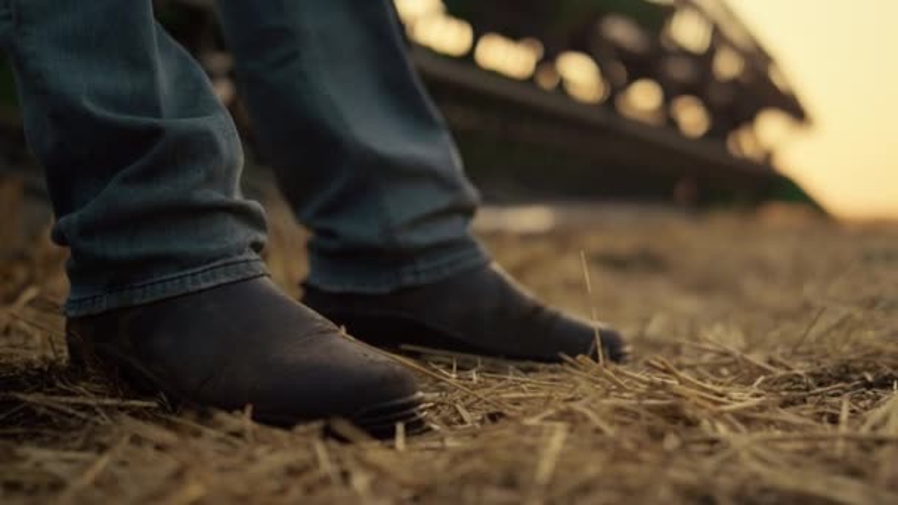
### What gripper opening do I need for the black leather boot near x=250, y=358?
around 105 millimeters

### Tell me how far it is between the black leather boot near x=250, y=358 and the jeans cuff near x=167, y=287.
around 97 millimeters

### What's the distance from my viewpoint to the jeans cuff near x=167, y=287?
around 1156 millimeters

### how long is the thing, the black leather boot near x=250, y=358
around 283 millimeters

### How far does the camera sit from the black leather boot near x=250, y=358?
around 1121 millimeters

